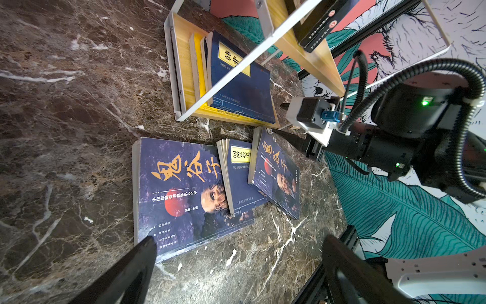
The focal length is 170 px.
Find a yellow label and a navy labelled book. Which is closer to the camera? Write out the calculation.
Yellow label: at (226, 55), depth ≈ 33.0 cm
Navy labelled book: at (181, 212), depth ≈ 24.6 cm
Compare the depths: 24.6 < 33.0
Closer to the camera: navy labelled book
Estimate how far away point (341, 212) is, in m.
0.713
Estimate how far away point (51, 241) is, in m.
0.167
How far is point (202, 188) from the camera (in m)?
0.279
